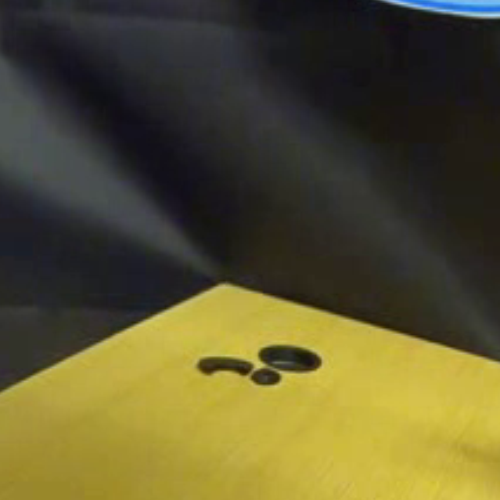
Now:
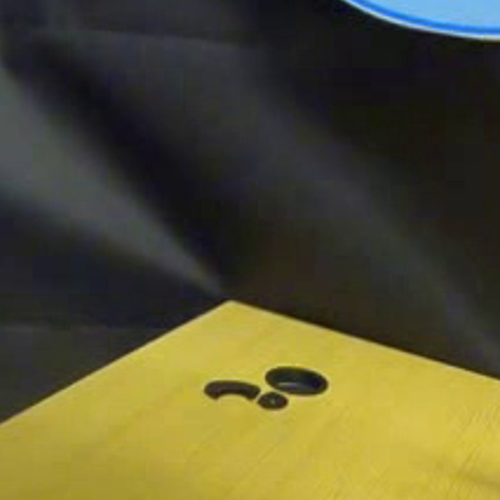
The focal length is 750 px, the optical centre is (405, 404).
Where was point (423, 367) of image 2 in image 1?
[417, 347]
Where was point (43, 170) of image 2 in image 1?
[38, 152]
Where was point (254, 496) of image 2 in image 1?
[247, 466]
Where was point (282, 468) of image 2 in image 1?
[275, 439]
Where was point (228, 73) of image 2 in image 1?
[223, 55]
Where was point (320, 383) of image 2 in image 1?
[313, 361]
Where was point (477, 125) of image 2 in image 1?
[470, 104]
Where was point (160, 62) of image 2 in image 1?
[155, 44]
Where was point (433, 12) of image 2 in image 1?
out of view
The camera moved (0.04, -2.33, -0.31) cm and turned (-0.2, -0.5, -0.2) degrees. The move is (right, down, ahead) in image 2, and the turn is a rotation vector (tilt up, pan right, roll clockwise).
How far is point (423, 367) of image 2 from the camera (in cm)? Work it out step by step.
Same point in image 1: (417, 347)
Lens distortion: too large to triangulate
Estimated depth ≈ 72.2 cm
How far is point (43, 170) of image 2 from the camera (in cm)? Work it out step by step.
Same point in image 1: (38, 152)
Lens distortion: too large to triangulate
Estimated depth ≈ 61.8 cm
